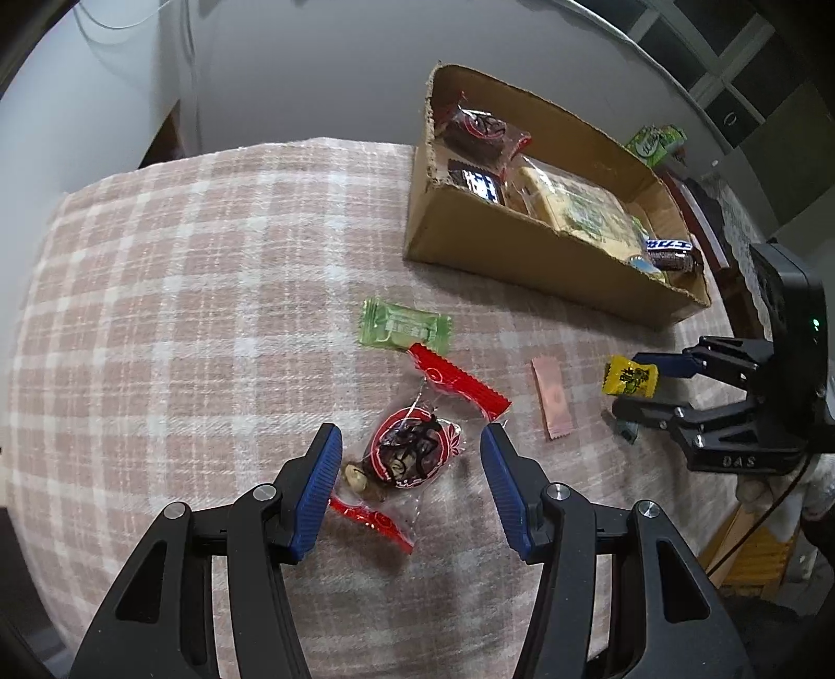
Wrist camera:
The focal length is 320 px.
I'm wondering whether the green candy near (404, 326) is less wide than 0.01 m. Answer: no
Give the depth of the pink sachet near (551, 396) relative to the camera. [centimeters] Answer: 17.6
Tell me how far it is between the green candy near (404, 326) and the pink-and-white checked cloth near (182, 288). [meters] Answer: 0.126
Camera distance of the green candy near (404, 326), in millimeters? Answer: 166
